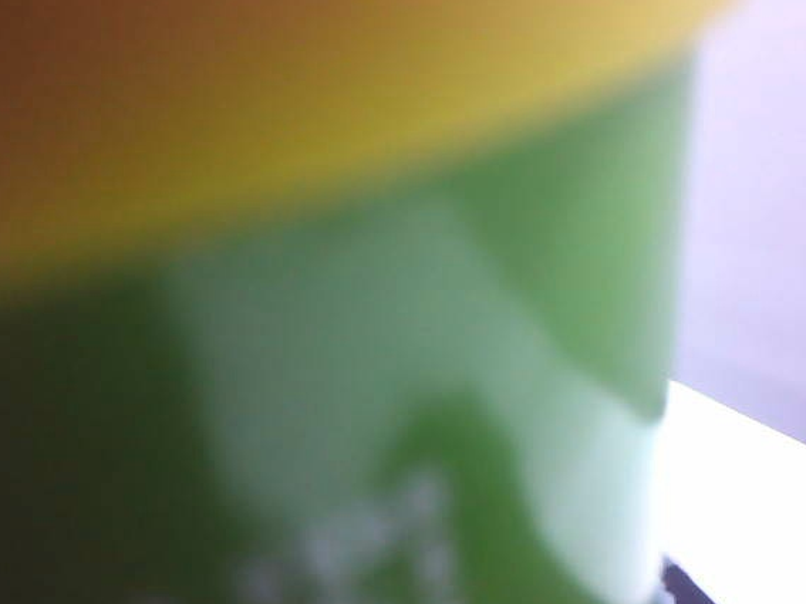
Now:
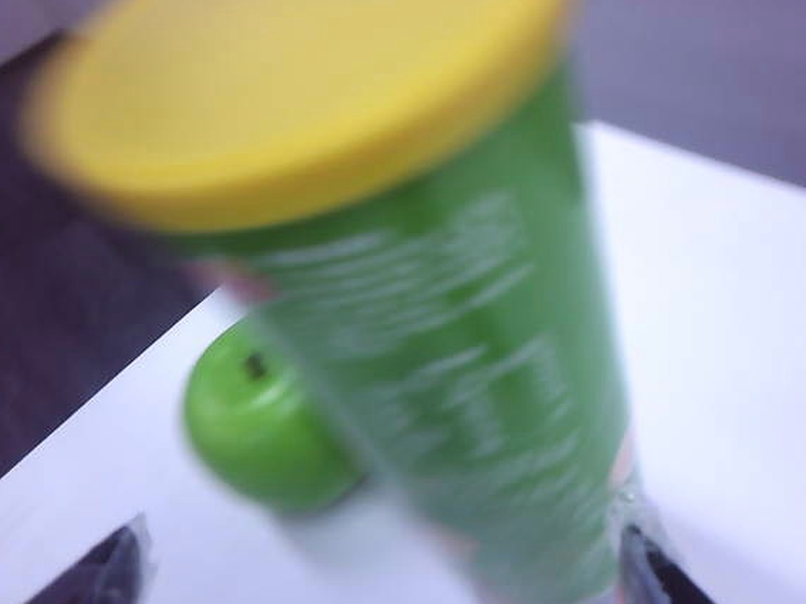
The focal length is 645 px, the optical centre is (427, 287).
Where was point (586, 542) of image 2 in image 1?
out of view
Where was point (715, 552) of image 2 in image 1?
out of view
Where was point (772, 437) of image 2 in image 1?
out of view
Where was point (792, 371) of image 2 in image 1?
out of view
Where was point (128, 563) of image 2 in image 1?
on the gripper
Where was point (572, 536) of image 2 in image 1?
out of view
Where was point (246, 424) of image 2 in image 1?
out of view
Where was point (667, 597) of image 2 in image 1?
on the gripper
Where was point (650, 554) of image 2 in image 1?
on the gripper
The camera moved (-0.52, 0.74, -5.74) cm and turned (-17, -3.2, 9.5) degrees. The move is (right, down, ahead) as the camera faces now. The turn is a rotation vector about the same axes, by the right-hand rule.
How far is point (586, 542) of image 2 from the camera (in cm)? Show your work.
Same point in image 1: out of view, so can't triangulate
Depth ≈ 15.1 cm
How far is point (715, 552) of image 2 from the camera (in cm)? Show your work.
Same point in image 1: out of view, so can't triangulate
Depth ≈ 22.0 cm
